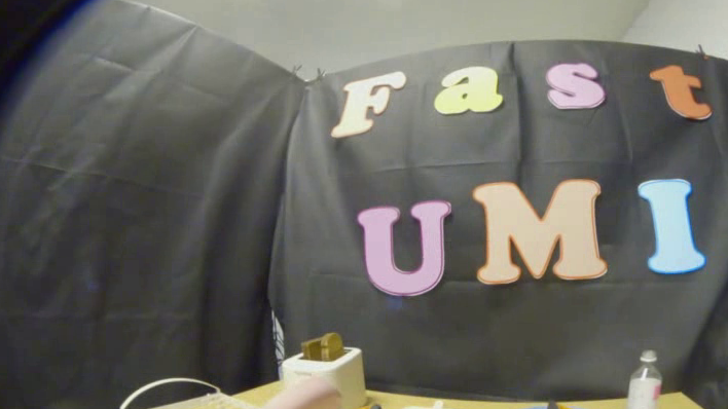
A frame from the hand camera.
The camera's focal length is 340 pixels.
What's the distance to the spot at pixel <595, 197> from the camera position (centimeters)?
75.7
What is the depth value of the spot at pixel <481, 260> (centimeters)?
87.4
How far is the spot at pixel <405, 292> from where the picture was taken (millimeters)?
968
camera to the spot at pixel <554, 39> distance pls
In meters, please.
0.996
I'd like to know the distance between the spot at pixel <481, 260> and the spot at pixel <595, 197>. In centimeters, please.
38.4
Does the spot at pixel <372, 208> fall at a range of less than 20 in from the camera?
no
